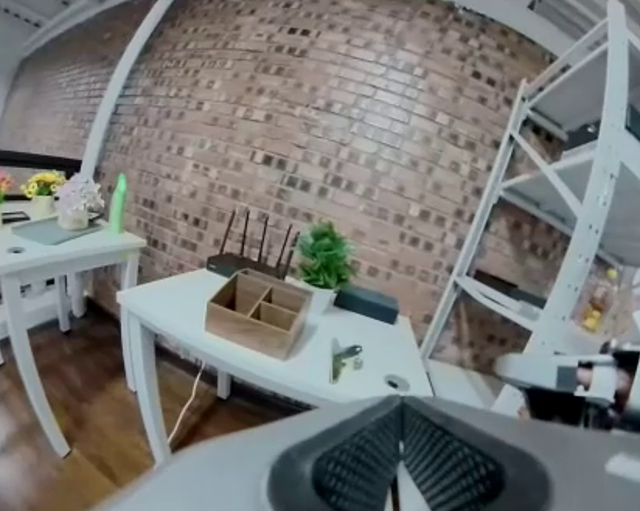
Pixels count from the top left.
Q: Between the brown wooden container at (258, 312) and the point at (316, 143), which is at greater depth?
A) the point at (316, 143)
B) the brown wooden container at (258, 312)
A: A)
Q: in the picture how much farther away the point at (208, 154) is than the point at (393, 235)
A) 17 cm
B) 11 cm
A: A)
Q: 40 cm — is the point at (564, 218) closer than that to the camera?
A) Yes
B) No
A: B)
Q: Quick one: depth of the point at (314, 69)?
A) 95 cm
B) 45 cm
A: A)
